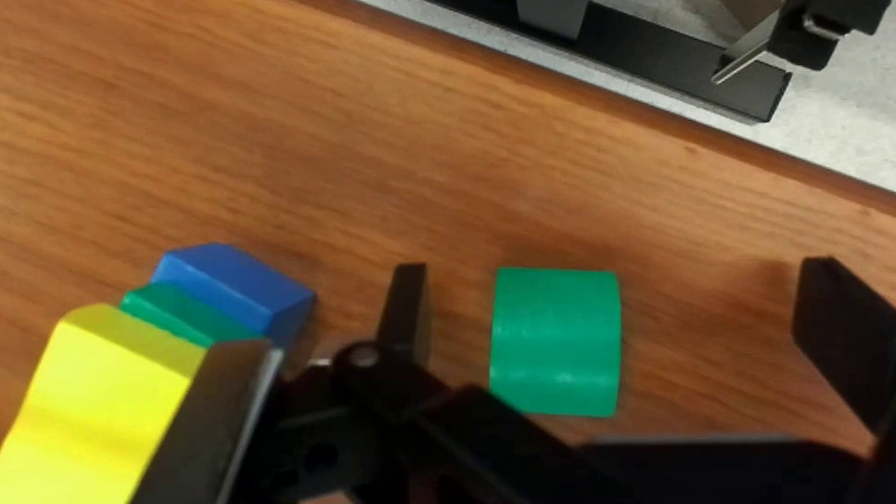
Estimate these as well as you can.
<question>How much distance separates the camera from the small curved-faced green block @ column 556, row 312, in metres?</question>
<answer>0.150 meters</answer>
<question>Edge to edge, how wide is the small curved-faced green block @ column 556, row 312, in metres?</question>
<answer>0.028 meters</answer>
